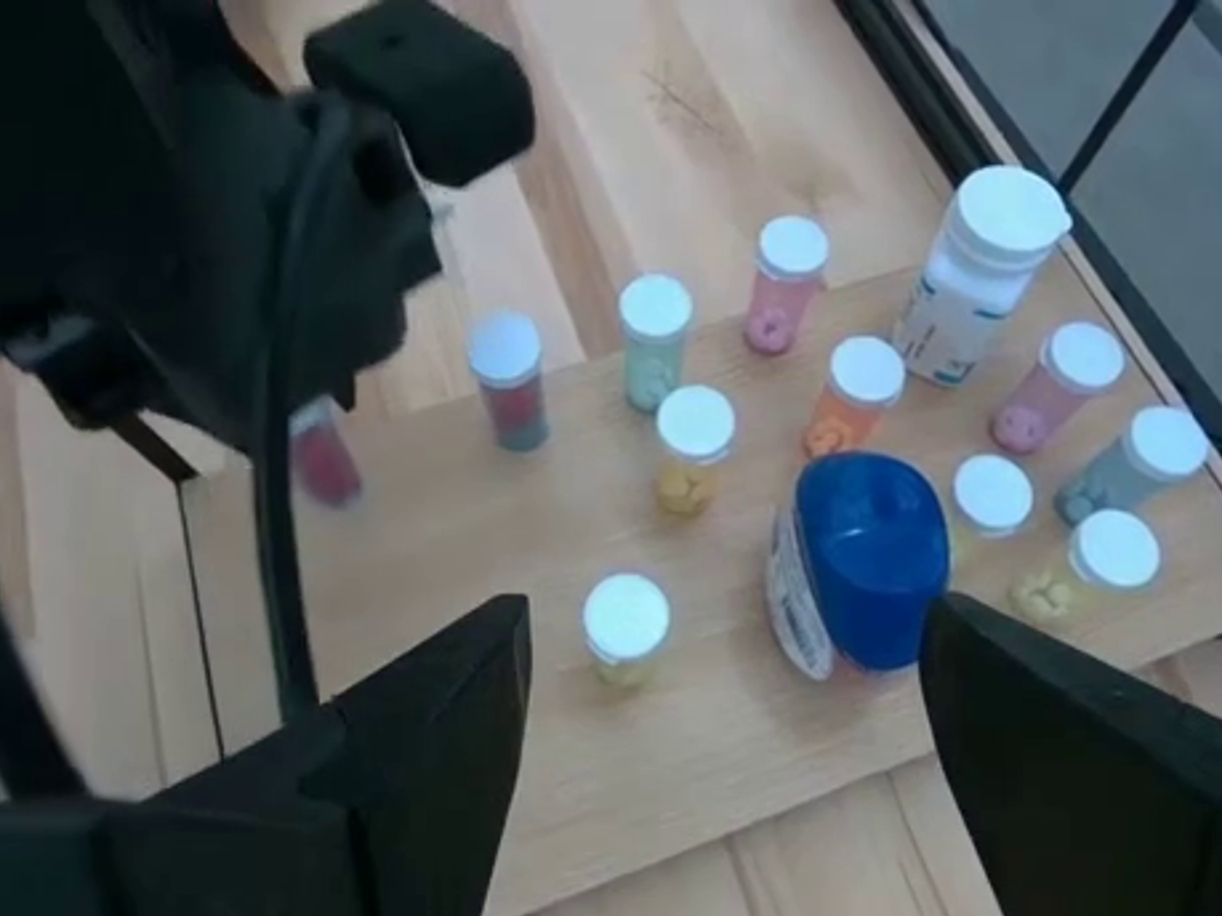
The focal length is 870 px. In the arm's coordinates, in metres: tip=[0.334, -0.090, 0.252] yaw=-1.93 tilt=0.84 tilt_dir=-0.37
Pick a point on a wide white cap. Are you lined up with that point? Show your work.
Wide white cap: pixel (1114, 547)
Where the gripper would land if it went straight down: (670, 826)
Offset right in the picture: about 0.143 m
Offset up in the picture: about 0.078 m
Picture right, in the arm's axes = (cos(yaw), sin(yaw)) = (cos(-1.93), sin(-1.93)) = (-0.352, -0.936)
Picture up, in the arm's axes = (-sin(yaw), cos(yaw)) = (0.936, -0.352)
Move = offset right * picture right + offset up * picture up = 0.143 * (-0.352, -0.936) + 0.078 * (0.936, -0.352) = (0.023, -0.161) m
Target = tip + move = (0.334, -0.090) + (0.023, -0.161) = (0.357, -0.251) m
Distance to move = sqrt(0.023^2 + (-0.161)^2) = 0.163 m
Lined up (within 0.02 m)? 0.163 >= 0.02, so no
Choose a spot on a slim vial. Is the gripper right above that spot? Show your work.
Slim vial: pixel (1079, 363)
Where the gripper would land if it went straight down: (670, 826)
Offset right in the picture: about 0.145 m
Offset up in the picture: about 0.148 m
Picture right, in the arm's axes = (cos(yaw), sin(yaw)) = (cos(-1.93), sin(-1.93)) = (-0.352, -0.936)
Picture up, in the arm's axes = (-sin(yaw), cos(yaw)) = (0.936, -0.352)
Move = offset right * picture right + offset up * picture up = 0.145 * (-0.352, -0.936) + 0.148 * (0.936, -0.352) = (0.087, -0.188) m
Target = tip + move = (0.334, -0.090) + (0.087, -0.188) = (0.421, -0.278) m
Distance to move = sqrt(0.087^2 + (-0.188)^2) = 0.207 m
Lined up (within 0.02 m)? 0.207 >= 0.02, so no
